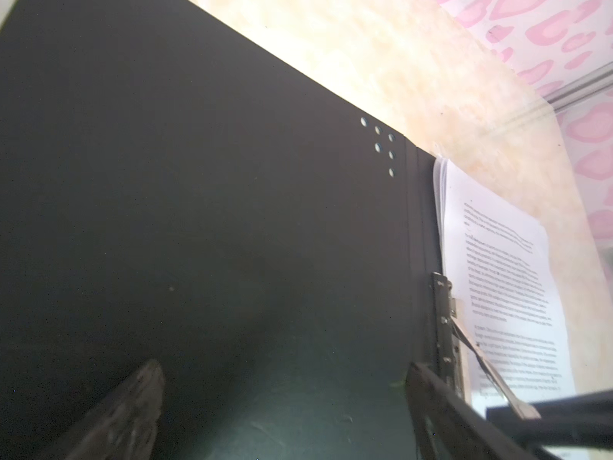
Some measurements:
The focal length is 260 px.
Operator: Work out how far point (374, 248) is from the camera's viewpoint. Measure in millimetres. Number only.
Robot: 175
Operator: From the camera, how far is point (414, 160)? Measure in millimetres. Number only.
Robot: 228
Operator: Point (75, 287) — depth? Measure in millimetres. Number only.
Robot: 82
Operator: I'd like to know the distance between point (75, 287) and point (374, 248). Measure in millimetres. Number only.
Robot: 155
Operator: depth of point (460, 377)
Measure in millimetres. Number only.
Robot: 194
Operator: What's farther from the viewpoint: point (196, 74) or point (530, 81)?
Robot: point (530, 81)
